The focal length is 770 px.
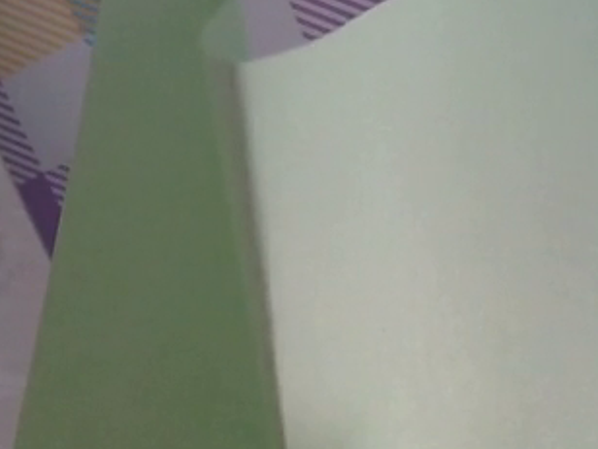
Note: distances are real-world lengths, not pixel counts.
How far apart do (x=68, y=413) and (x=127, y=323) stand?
13 millimetres

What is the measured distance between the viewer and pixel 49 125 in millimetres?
700

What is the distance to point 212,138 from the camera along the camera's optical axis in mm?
97

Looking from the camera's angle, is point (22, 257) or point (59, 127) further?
point (59, 127)

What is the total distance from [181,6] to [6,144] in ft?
2.18

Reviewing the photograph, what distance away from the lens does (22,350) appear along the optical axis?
21.49 inches

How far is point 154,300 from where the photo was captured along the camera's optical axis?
9.4 centimetres

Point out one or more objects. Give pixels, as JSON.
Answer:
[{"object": "sheet", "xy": [501, 278]}]

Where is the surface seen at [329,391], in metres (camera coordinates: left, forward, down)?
(-0.004, 0.091, 0.020)

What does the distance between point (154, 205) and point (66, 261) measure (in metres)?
0.01

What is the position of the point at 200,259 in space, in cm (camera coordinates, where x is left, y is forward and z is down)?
(1.2, 9.6, 0.5)

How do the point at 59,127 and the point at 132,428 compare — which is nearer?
the point at 132,428

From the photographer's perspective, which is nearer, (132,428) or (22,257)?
(132,428)

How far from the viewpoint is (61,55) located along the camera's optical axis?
0.69 metres

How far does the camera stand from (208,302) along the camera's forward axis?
0.316 feet

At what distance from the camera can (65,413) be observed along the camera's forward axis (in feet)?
0.30

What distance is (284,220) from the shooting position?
0.09m

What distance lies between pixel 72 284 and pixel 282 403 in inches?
1.15
